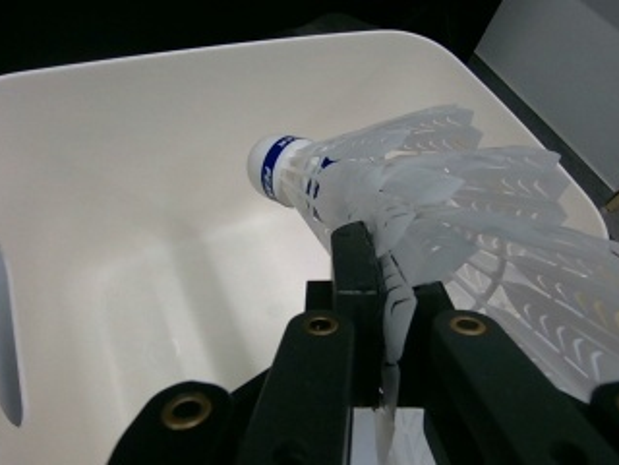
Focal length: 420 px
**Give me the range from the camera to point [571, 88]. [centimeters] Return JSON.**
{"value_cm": 125.2}

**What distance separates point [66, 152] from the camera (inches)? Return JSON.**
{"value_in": 8.7}

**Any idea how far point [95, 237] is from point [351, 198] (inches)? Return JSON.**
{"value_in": 8.5}

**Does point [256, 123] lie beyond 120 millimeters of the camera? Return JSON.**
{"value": true}

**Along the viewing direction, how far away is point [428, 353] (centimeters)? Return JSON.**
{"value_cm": 7.5}

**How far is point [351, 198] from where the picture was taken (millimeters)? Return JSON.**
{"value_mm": 110}

